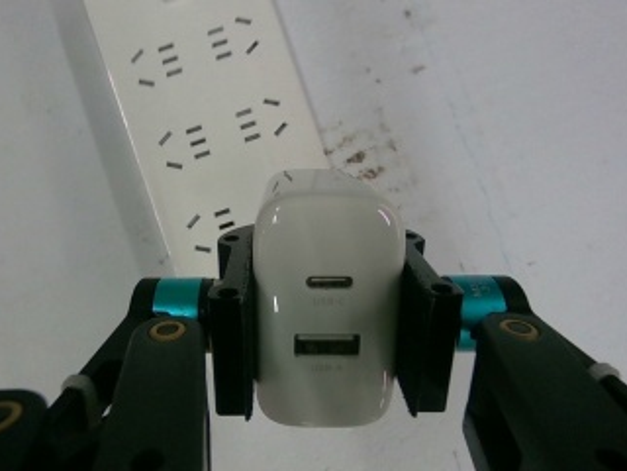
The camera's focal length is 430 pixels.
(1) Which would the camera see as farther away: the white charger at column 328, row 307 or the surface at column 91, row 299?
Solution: surface at column 91, row 299
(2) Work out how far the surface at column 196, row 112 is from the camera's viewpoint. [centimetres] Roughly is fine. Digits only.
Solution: 20
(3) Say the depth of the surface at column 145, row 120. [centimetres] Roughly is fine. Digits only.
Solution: 20
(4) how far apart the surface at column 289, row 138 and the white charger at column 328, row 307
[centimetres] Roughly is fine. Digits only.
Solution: 13
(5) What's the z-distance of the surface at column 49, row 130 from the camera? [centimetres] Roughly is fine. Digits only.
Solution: 22
